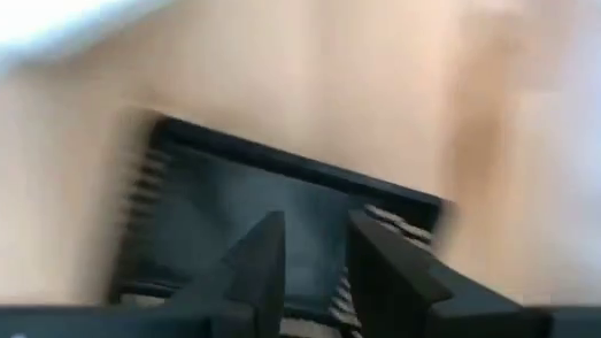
Query: What's the straight distance from the point at (x=151, y=71) over to the point at (x=0, y=177)? Give it in centimetres.
Result: 8.9 cm
Query: Depth check: is the point at (x=470, y=40) in front of the point at (x=114, y=235) from the camera's point of view? Return a boolean.
Result: false
Query: Give the depth of the point at (x=0, y=177) relative to the camera. Give it in centimetres.
Result: 17.2 cm
Query: For this image, determine the depth of the point at (x=197, y=212). Give it in centimetres.
Result: 20.4 cm
Query: Can you tell if the point at (x=151, y=71) is more than 10 cm away from the camera? Return a boolean.
Result: true
Query: Please give distance of the point at (x=24, y=83) from the point at (x=470, y=40). Give it in centimetres.
Result: 25.3 cm
Query: How far does the point at (x=299, y=76) lie from the point of view of this shot? Give it in centimetres.
Result: 21.0 cm
Query: Give me the range from the camera to the point at (x=24, y=83). Give it in centimetres.
Result: 16.9 cm
